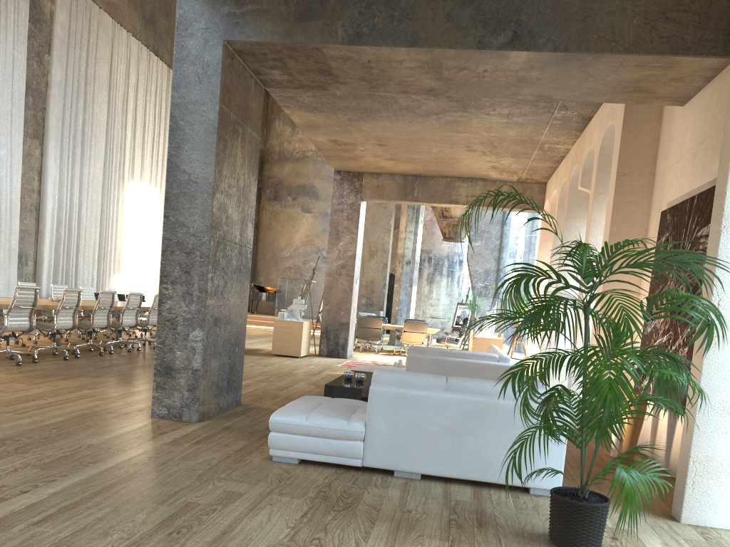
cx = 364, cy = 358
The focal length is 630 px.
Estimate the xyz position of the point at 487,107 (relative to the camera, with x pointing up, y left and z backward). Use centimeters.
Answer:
(325, -158, -811)

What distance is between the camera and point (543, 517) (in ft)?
12.3

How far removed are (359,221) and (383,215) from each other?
701 cm

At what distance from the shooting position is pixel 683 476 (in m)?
3.91

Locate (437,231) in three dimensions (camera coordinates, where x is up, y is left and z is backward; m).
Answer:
(5.25, -2.99, -25.85)

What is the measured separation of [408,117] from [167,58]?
16433 mm

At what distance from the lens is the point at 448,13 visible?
16.3 ft

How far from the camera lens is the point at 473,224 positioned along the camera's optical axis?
18.8 meters

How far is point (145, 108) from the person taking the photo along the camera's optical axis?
799 inches

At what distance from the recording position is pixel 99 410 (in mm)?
5666

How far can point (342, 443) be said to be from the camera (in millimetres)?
4371

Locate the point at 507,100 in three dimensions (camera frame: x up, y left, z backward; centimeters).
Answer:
(321, -177, -778)

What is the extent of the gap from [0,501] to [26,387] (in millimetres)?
3664

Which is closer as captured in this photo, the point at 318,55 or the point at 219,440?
the point at 219,440

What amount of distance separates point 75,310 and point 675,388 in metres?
8.26

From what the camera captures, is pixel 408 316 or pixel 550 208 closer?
pixel 550 208

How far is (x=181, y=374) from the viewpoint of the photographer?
5520 mm

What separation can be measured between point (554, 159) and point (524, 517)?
325 inches

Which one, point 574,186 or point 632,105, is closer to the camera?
point 632,105

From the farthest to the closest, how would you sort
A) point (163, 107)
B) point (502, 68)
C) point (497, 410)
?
point (163, 107), point (502, 68), point (497, 410)

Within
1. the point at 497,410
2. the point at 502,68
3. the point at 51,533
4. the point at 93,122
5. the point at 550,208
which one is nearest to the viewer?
the point at 51,533

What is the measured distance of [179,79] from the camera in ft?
17.5

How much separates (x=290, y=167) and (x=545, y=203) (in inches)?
659
